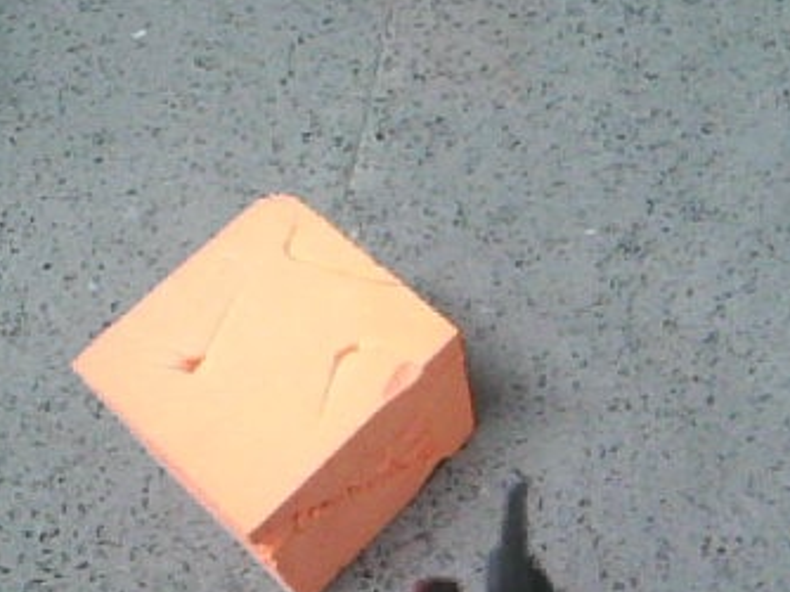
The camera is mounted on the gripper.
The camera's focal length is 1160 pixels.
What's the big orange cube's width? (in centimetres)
7.9 centimetres

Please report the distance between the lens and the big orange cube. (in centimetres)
25.0 centimetres

